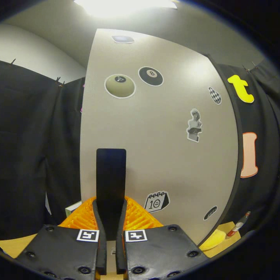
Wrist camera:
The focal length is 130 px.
Measure the straight-line distance from the black door handle @ column 110, row 183 to point column 30, row 213.
1) 73.6 inches
2) 248.0 inches
3) 40.1 inches
4) 135.1 inches
Answer: 3
Please identify which of the black door handle @ column 110, row 183 and point column 22, row 138 is nearest the camera.
1) the black door handle @ column 110, row 183
2) point column 22, row 138
Answer: 1
Estimate the distance from the camera to point column 18, row 144.
1) 10.9 inches
2) 22.8 inches
3) 15.7 inches
4) 33.1 inches
Answer: 2
distance camera point column 30, row 213
1) 31.1 inches
2) 20.3 inches
Answer: 2
Please tell me the depth of point column 79, row 94 as seen from the camera.
1) 20.6 inches
2) 37.1 inches
3) 119.4 inches
4) 66.5 inches
Answer: 2
